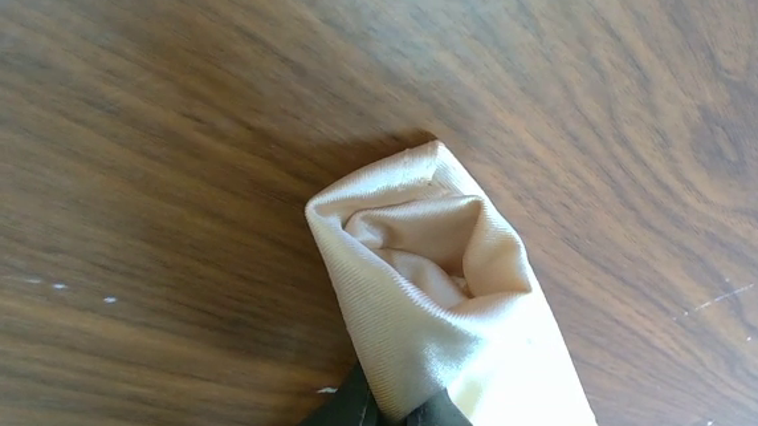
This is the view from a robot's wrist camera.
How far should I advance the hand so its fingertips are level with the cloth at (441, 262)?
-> 0.012 meters.
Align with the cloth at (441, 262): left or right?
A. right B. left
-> A.
